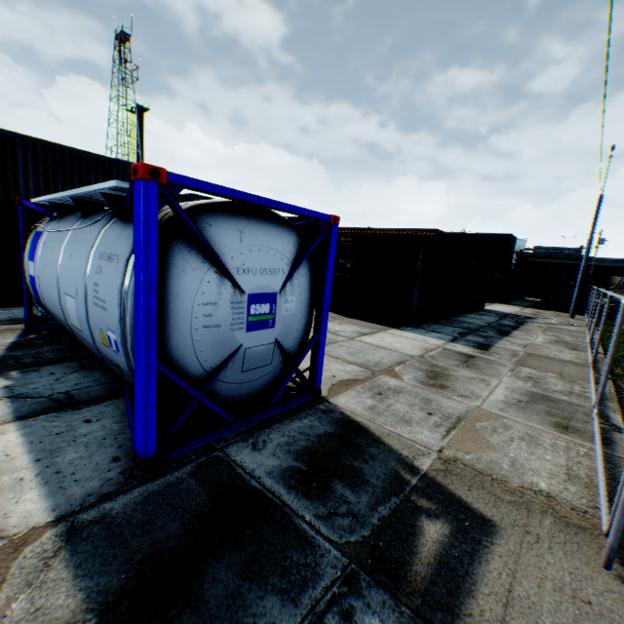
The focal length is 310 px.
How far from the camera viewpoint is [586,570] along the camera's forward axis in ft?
8.55

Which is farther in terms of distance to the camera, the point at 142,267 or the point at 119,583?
the point at 142,267

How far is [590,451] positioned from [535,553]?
2658 mm

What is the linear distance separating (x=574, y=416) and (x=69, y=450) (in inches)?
302

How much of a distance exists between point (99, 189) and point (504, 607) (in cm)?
570

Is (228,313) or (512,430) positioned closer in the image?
(228,313)

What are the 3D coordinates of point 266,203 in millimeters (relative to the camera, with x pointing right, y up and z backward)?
(-557, 1335, -3832)

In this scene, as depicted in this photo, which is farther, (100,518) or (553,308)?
(553,308)

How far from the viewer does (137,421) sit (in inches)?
127

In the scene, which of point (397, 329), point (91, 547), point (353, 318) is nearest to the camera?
point (91, 547)

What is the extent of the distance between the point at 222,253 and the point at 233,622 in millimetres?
3157

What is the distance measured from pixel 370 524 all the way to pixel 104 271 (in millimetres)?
3978

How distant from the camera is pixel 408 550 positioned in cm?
264

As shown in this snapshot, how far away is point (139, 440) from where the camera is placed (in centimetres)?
324

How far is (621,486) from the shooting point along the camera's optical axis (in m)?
2.62

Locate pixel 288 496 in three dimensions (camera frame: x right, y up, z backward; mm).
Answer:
(-237, -1832, -3094)

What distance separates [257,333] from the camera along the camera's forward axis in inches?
162

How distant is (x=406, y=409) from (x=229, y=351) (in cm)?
316

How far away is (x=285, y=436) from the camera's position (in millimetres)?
4117

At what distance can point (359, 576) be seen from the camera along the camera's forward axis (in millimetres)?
2377

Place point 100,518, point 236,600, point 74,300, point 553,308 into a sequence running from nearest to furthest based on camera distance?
point 236,600 < point 100,518 < point 74,300 < point 553,308

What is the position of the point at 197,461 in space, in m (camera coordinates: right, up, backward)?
(-1.28, -1.67, -3.47)

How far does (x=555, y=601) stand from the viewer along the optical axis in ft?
7.67
